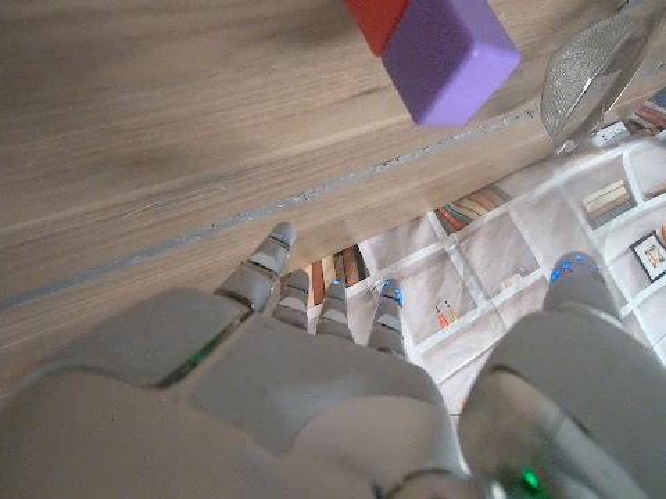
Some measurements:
[request] Let me know the depth of the surface at (441, 229). I need it in cm. Answer in JSON.
[reply] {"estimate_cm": 63.8}
[request] Is it the case that the surface at (429, 302) lies farther from the camera than the surface at (429, 32)? Answer in JSON.
[reply] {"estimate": true}
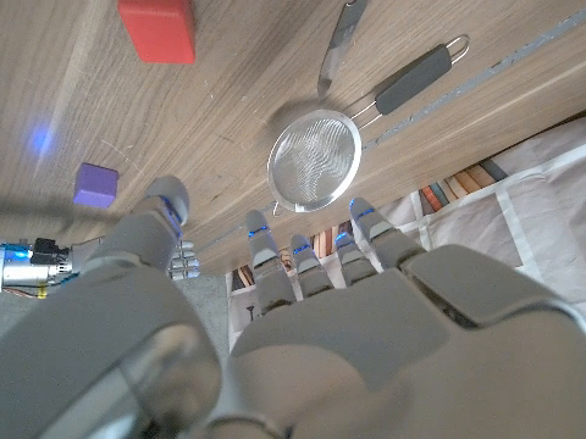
[request] Let me know the depth of the surface at (44, 165). I need it in cm. Answer in JSON.
[reply] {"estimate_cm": 39.7}
[request] Is it the case that the surface at (155, 132) lies farther from the camera than the surface at (399, 138)? Answer in JSON.
[reply] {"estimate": false}
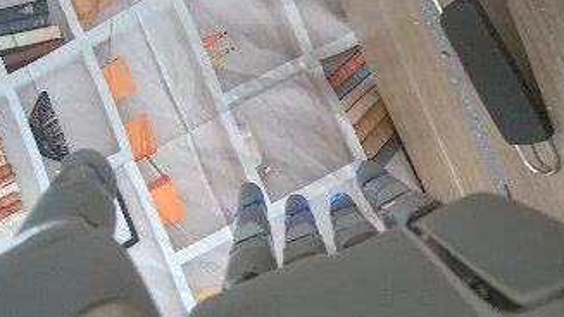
[request] Let me know the depth of the surface at (42, 186). I need it in cm. Answer in JSON.
[reply] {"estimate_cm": 60.0}
[request] Is it the case that the surface at (509, 37) lies farther from the camera than the surface at (135, 231)? Answer in JSON.
[reply] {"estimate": false}
